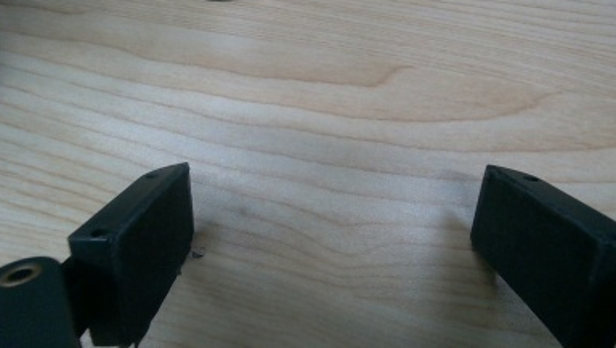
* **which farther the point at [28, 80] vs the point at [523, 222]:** The point at [28, 80]
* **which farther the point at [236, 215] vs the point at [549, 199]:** The point at [236, 215]
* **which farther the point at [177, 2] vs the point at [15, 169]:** The point at [177, 2]
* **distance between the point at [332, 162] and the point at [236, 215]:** 34 millimetres
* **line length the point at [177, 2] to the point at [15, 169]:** 90 millimetres
